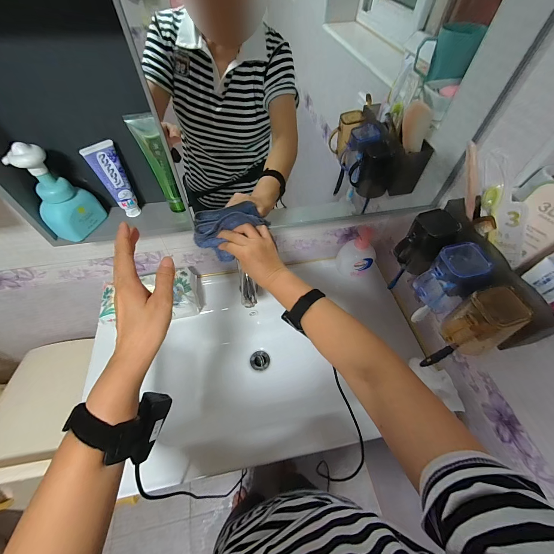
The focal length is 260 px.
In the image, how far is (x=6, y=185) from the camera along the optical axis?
36.2 centimetres

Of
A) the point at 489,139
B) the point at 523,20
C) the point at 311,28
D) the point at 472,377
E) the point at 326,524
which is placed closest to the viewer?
the point at 326,524

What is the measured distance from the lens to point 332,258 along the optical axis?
75.6cm

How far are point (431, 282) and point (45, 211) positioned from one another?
642 millimetres

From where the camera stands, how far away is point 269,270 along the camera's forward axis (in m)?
0.44

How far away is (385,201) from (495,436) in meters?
0.57

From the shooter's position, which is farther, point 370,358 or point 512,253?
point 512,253

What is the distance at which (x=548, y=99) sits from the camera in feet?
1.11

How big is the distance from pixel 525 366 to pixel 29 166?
2.663ft

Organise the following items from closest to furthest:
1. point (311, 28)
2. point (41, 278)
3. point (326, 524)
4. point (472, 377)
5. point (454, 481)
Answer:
point (454, 481)
point (326, 524)
point (472, 377)
point (41, 278)
point (311, 28)

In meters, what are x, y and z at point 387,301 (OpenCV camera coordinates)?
(0.311, 0.068, 0.715)

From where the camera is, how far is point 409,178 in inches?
22.75

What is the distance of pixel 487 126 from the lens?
41.5 centimetres

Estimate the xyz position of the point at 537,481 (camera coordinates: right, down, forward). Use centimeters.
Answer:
(42.2, 33.1, 41.4)

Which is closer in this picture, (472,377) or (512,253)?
(512,253)

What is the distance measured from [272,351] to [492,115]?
705 millimetres

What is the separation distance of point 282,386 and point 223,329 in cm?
24.4

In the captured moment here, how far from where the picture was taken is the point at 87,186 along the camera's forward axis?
0.46 meters

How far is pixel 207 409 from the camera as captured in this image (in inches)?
25.76

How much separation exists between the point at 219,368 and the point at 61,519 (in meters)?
0.52

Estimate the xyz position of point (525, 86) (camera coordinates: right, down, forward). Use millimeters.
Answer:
(349, -268, 359)

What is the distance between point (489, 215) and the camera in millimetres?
361

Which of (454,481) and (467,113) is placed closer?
(454,481)
